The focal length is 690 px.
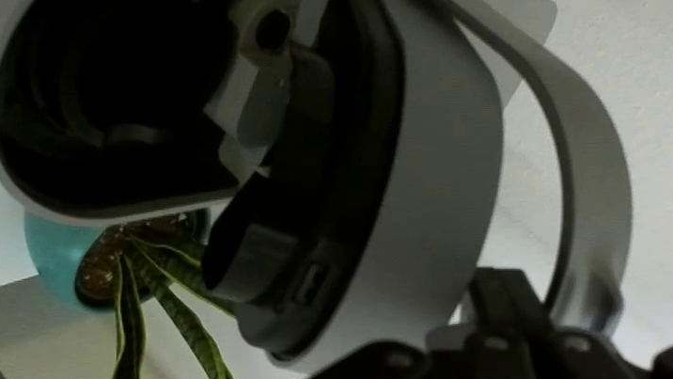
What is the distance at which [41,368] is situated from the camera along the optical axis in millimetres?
1224

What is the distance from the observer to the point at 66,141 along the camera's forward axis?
22.4cm

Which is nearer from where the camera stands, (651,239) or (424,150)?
(424,150)

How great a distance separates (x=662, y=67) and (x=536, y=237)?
0.192 meters

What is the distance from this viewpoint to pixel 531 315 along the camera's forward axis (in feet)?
0.455

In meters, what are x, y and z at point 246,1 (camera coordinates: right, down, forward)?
(-0.028, -0.059, 0.225)

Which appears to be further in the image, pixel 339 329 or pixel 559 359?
pixel 339 329

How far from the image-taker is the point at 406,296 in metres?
0.175

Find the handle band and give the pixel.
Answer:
(601, 167)

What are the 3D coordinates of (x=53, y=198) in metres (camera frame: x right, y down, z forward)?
(-0.085, 0.003, 0.214)

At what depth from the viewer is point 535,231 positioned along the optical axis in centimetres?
66.8

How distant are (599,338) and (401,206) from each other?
0.061m

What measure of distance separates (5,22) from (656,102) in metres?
0.542

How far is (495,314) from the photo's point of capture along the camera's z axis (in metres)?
0.139

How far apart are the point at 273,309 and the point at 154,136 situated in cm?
8.9

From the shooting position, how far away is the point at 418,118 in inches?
6.91

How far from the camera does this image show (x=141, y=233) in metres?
0.573

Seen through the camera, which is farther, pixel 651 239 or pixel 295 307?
pixel 651 239
